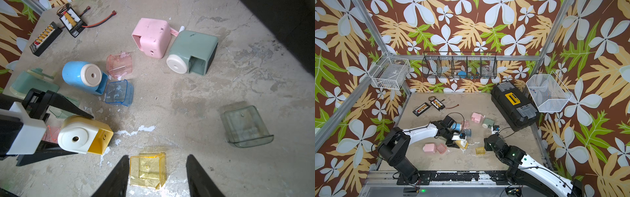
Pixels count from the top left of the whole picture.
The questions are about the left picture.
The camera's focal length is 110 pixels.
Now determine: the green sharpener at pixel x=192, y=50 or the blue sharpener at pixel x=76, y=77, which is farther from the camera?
blue sharpener
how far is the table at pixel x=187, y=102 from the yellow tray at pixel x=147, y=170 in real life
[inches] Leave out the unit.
6.0
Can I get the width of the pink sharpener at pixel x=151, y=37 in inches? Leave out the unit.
3.5
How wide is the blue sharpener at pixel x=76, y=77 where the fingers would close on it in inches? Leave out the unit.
2.5
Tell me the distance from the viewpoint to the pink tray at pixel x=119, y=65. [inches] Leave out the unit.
12.6
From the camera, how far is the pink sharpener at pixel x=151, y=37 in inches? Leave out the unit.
9.5
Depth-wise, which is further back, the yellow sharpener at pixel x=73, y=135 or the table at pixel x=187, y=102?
table
